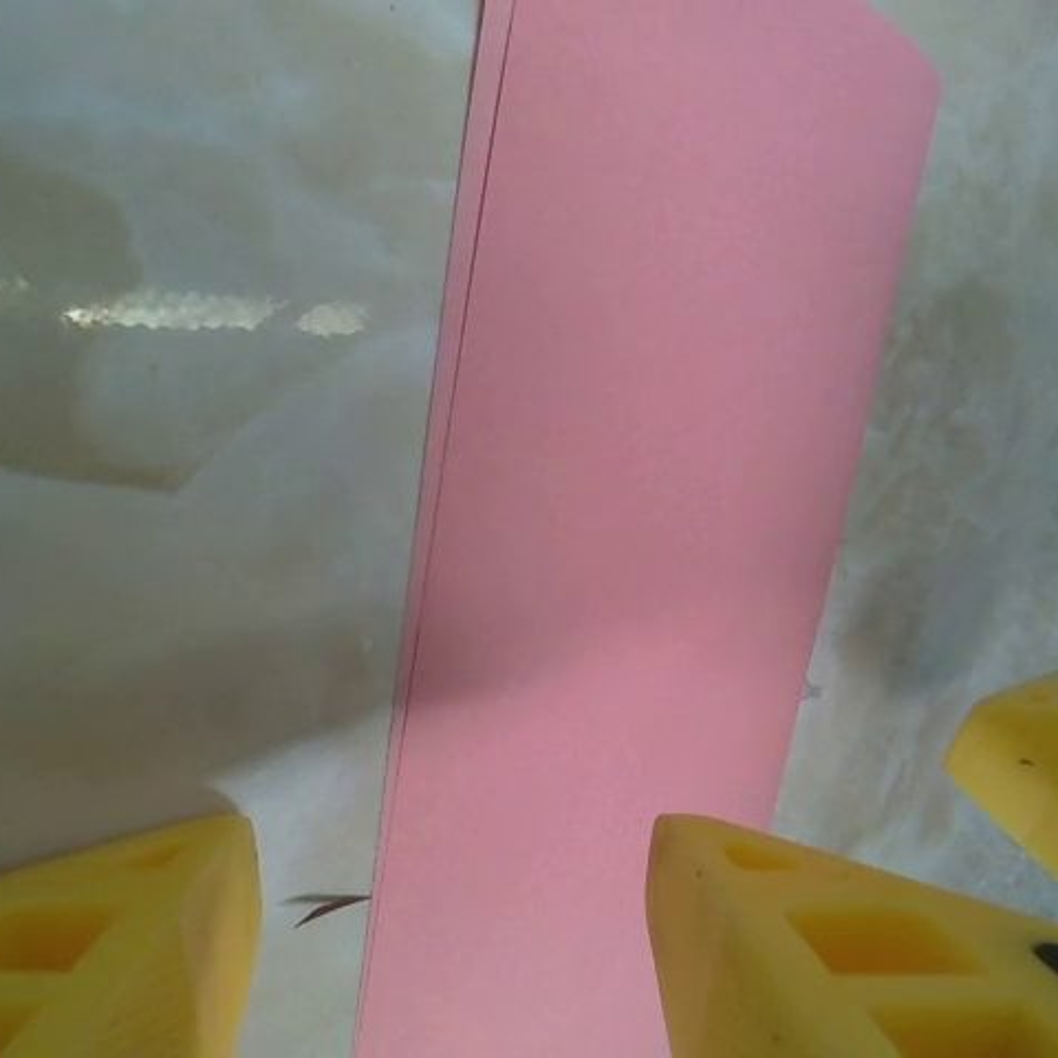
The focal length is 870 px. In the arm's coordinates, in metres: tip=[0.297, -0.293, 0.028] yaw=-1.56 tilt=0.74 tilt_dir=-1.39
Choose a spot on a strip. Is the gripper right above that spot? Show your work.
Strip: at (450, 970)
Going straight down, the gripper lands at: (377, 795)
Gap right in the picture ≈ 0.012 m
Gap up in the picture ≈ -0.035 m
Picture right, in the arm's axes = (cos(yaw), sin(yaw)) = (cos(-1.56), sin(-1.56)) = (0.011, -1.000)
Picture up, in the arm's axes = (-sin(yaw), cos(yaw)) = (1.000, 0.011)
Move = gap right × picture right + gap up × picture up = 0.012 × (0.011, -1.000) + (-0.035) × (1.000, 0.011) = (-0.035, -0.012) m
Target = tip + move = (0.297, -0.293) + (-0.035, -0.012) = (0.262, -0.305) m
Length of the move = √((-0.035)² + (-0.012)²) = 0.037 m
Lined up (within 0.02 m)? 0.037 ≥ 0.02, so no
